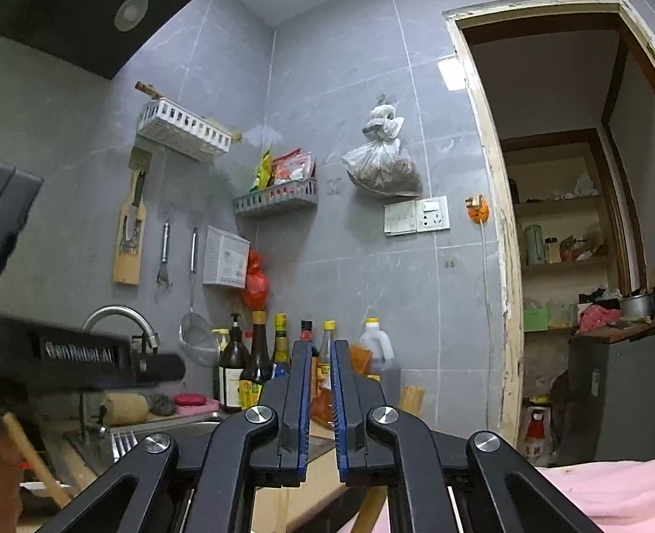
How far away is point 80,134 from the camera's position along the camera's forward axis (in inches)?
22.42

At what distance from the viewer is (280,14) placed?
1192 mm

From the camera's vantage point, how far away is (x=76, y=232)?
0.57 m

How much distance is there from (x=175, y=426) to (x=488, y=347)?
2.392ft

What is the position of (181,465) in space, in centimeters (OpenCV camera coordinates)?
(-3.4, 4.7, 6.3)

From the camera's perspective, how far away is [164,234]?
2.557 ft

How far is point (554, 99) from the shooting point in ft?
4.90

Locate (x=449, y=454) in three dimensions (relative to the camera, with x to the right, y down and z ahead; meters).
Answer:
(0.030, 0.046, 0.067)

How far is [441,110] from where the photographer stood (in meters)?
0.82

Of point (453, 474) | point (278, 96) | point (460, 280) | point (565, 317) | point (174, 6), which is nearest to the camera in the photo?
point (453, 474)

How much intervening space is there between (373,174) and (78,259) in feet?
2.38

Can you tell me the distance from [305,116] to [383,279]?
2.086 ft

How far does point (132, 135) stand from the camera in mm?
698

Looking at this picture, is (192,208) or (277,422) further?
(192,208)

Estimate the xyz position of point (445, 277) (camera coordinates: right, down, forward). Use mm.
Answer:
(285, 27, 760)

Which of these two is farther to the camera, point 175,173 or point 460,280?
point 175,173

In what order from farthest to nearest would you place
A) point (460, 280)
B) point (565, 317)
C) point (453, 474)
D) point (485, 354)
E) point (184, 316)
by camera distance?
point (565, 317)
point (184, 316)
point (460, 280)
point (485, 354)
point (453, 474)

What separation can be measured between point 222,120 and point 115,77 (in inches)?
16.14

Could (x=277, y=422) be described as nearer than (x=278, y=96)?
Yes

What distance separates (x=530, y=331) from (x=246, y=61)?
1.92 m

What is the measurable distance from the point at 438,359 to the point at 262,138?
959 millimetres

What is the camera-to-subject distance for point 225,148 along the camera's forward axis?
834 millimetres

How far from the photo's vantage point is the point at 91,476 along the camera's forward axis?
302mm
